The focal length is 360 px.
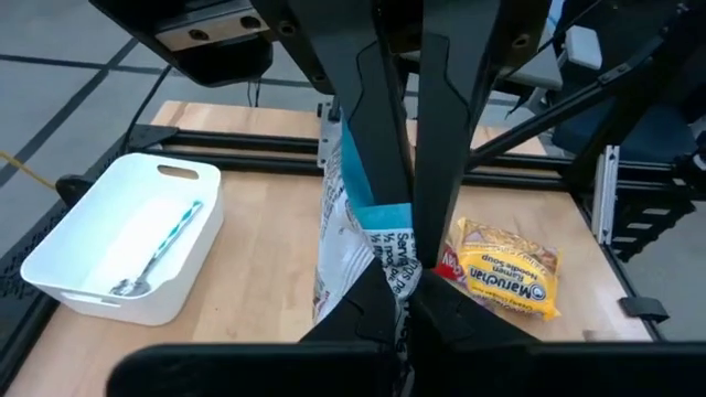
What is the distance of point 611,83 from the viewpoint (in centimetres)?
47.3

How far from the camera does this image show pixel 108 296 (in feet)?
1.110

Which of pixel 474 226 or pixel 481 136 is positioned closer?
pixel 474 226

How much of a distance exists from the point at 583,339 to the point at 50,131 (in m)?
2.483

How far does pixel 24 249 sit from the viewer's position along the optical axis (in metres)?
0.440

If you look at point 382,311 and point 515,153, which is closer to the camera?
point 382,311

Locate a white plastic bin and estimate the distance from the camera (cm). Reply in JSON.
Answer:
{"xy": [124, 237], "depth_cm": 46.2}

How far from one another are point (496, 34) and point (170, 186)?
495 mm

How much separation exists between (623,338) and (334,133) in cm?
51.1

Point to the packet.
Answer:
(359, 248)

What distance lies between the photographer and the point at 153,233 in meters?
0.472

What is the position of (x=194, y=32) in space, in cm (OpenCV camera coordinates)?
(-5.7, -6.0, 12.5)

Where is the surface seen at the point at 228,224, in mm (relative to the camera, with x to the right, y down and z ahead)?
(-180, 31, 506)

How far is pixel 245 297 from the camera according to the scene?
1.426 feet

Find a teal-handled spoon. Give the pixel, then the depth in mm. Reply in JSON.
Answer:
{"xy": [160, 251], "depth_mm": 452}

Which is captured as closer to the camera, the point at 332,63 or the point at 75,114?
the point at 332,63

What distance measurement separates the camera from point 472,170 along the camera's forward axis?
0.619m

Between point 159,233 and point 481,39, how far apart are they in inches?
19.46

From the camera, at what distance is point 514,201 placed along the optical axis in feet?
1.955

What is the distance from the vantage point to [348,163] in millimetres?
93
